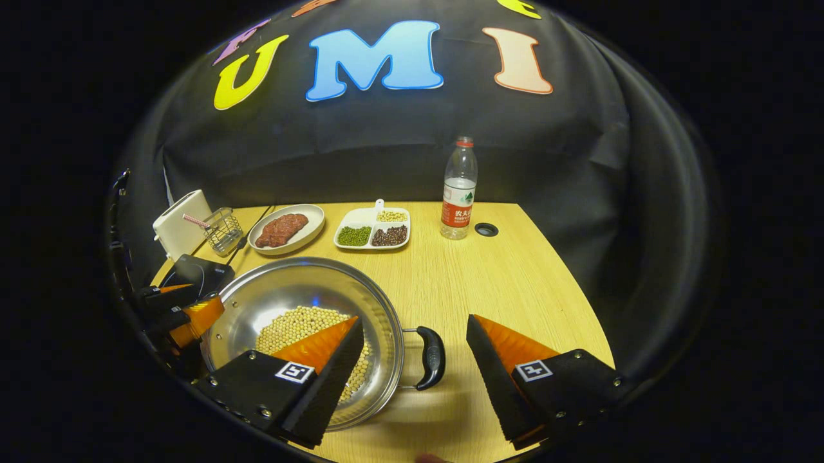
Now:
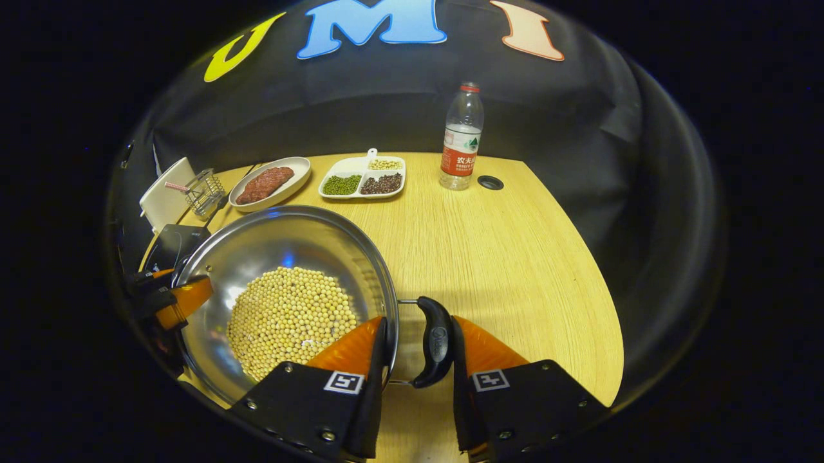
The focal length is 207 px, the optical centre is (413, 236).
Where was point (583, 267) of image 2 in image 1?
[570, 298]
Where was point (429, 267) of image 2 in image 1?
[432, 309]
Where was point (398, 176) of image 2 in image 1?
[403, 228]
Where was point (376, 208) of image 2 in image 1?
[386, 258]
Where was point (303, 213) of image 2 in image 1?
[322, 264]
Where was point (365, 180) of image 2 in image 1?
[374, 232]
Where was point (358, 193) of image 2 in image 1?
[369, 244]
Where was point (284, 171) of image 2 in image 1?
[300, 218]
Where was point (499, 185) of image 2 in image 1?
[494, 231]
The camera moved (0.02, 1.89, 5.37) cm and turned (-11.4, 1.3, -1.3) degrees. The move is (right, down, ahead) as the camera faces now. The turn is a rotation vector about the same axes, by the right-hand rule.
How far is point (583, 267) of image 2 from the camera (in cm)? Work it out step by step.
Same point in image 1: (570, 298)
Lens distortion: too large to triangulate
Depth: about 23.8 cm
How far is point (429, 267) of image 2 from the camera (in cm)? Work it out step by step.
Same point in image 1: (432, 309)
Lens distortion: too large to triangulate
Depth: about 24.8 cm
